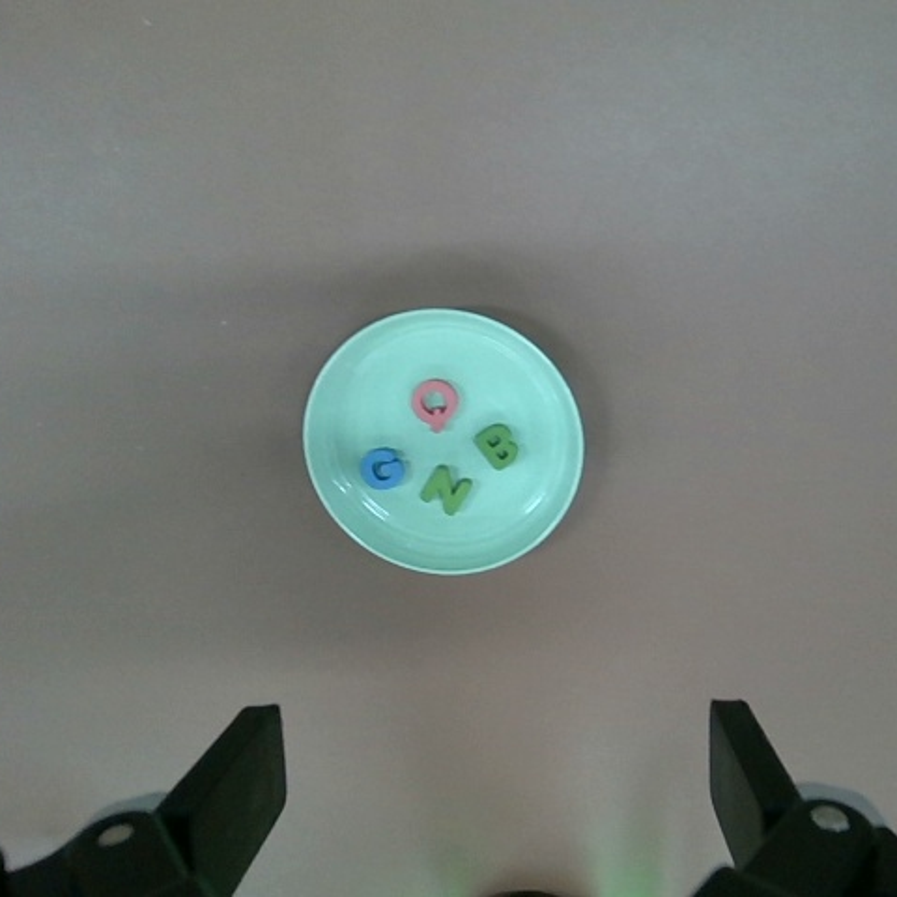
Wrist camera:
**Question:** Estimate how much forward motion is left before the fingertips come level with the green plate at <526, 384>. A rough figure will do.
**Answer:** About 0.37 m along the axis.

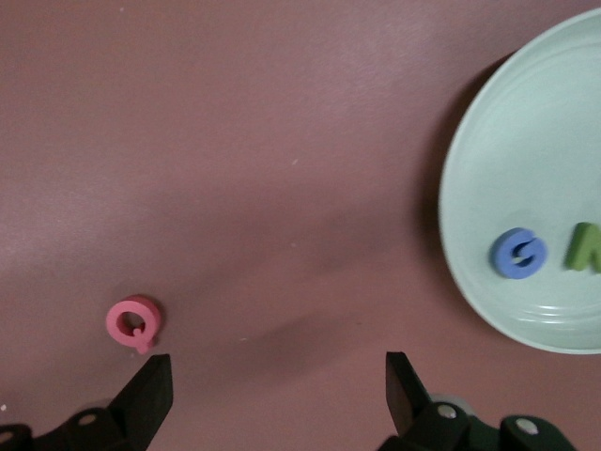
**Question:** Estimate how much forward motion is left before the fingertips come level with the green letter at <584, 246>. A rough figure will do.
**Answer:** About 0.07 m along the axis.

